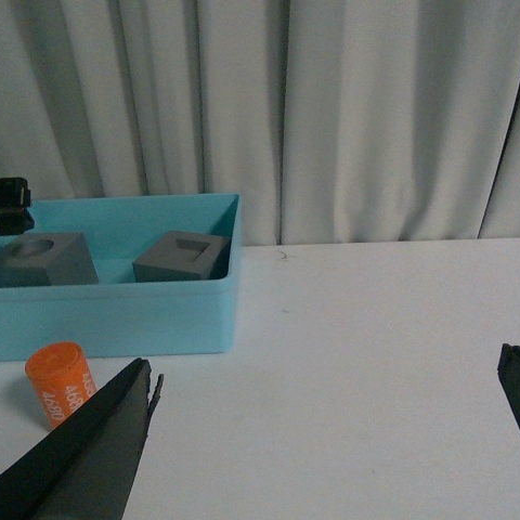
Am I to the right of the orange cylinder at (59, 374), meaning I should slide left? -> Yes.
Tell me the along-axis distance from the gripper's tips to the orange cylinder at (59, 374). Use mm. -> 183 mm.
